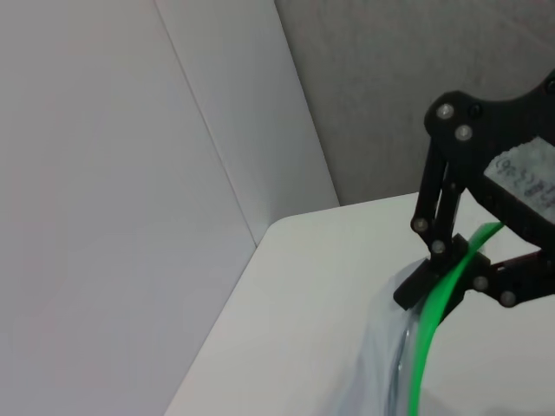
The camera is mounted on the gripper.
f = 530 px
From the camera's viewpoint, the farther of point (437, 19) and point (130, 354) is point (437, 19).
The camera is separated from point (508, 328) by 17 in.
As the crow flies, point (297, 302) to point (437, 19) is 21 in.
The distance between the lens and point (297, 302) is 22 in.
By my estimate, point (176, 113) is 23 in from the camera.
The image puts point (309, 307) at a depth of 22 in.
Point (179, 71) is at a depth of 24 in.
